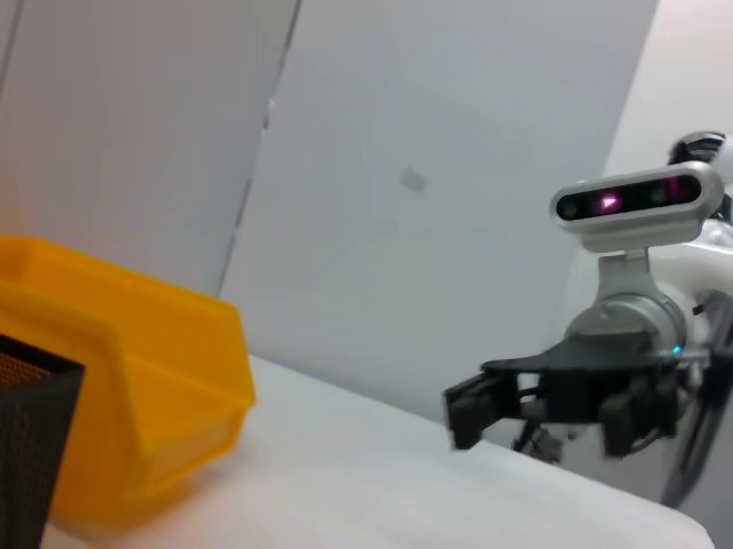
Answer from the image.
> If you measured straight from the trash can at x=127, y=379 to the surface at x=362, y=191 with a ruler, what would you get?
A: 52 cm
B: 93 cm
A
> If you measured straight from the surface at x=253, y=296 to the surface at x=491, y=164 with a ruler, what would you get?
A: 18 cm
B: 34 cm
B
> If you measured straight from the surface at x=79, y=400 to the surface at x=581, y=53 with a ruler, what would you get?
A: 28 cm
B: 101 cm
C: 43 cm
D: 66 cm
D
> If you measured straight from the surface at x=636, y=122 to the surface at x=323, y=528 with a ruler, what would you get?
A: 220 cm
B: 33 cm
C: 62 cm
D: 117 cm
A
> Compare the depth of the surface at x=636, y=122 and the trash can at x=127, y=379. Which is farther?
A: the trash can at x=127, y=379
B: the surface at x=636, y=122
B
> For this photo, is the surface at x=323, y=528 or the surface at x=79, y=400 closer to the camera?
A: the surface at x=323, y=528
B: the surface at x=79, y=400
B
